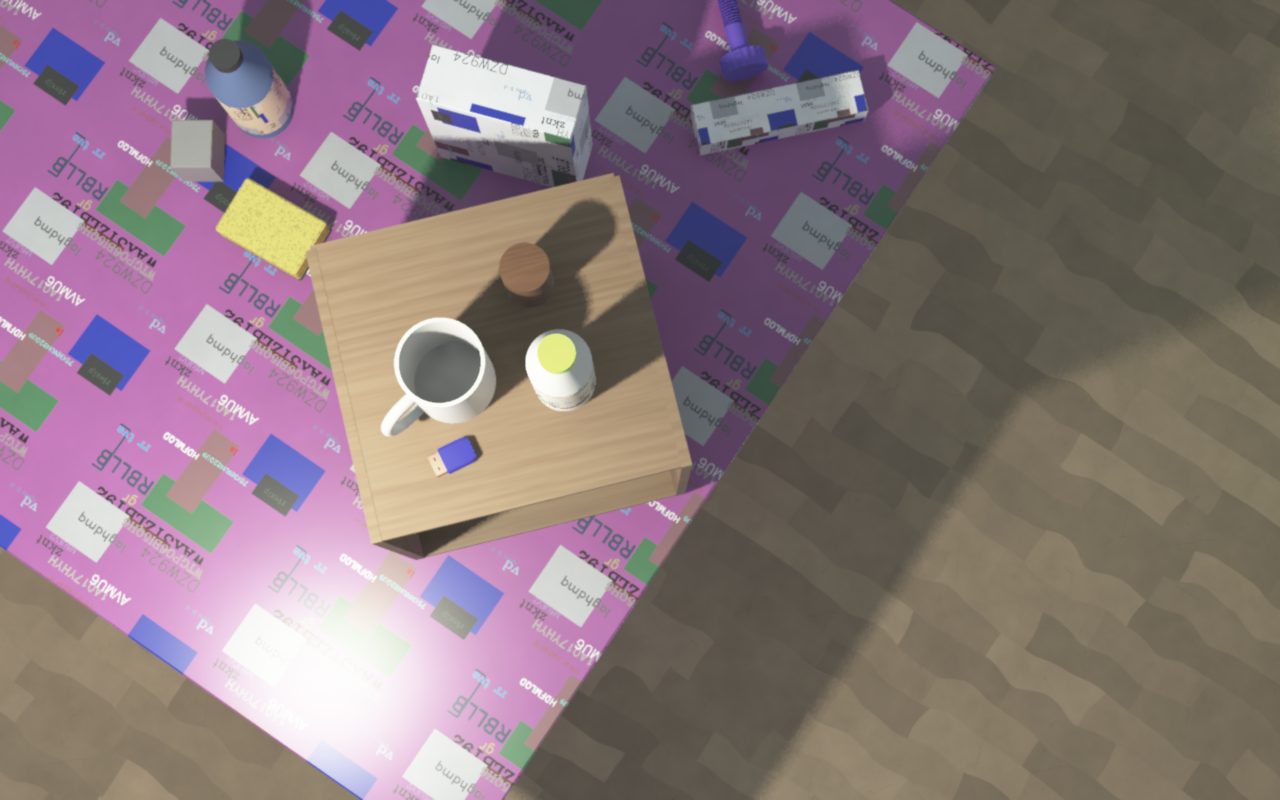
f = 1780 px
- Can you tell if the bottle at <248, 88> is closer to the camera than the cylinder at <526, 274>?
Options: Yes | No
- No
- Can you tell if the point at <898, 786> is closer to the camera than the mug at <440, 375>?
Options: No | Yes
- No
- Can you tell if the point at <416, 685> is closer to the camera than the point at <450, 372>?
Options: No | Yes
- No
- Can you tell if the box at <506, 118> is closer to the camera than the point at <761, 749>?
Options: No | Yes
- Yes
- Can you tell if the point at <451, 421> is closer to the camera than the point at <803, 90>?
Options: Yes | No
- Yes
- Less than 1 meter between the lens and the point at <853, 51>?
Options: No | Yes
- No
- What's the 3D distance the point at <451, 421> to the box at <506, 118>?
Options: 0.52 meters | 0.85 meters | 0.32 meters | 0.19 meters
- 0.32 meters
